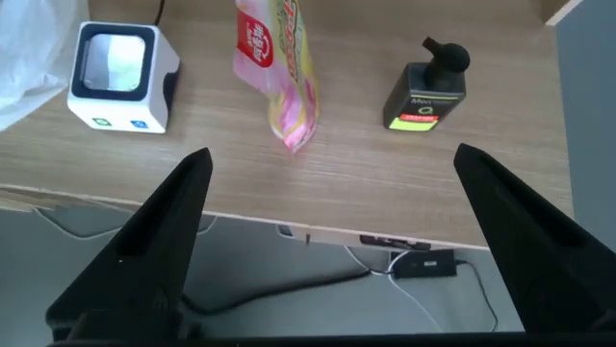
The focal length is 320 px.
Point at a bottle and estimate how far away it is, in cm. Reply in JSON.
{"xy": [423, 92], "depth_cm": 30.9}
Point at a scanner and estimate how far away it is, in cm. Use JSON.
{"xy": [121, 78], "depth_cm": 35.0}
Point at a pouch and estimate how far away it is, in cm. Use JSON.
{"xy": [279, 66], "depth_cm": 23.7}
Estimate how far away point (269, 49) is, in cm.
22.1
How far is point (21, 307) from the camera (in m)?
0.98
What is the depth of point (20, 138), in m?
0.39
